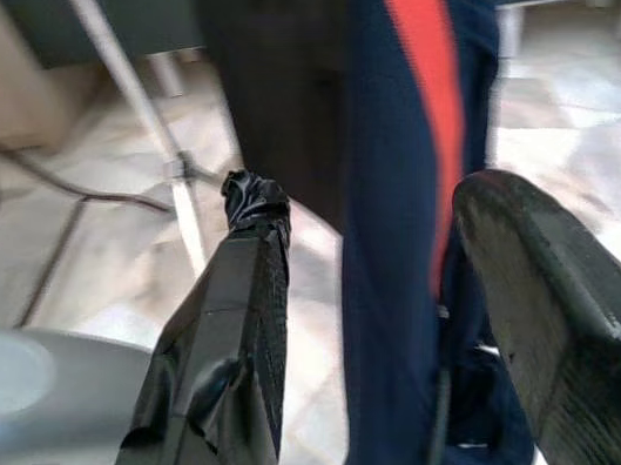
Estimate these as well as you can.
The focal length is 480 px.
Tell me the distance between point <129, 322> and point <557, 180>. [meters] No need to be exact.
about 1.02 meters
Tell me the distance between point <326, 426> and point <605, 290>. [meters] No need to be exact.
about 0.88 meters
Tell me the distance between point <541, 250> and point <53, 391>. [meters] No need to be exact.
about 0.32 meters
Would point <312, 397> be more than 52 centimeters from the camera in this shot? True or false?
true
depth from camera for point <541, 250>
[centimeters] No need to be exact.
about 7 centimeters
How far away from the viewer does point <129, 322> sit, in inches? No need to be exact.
about 42 inches
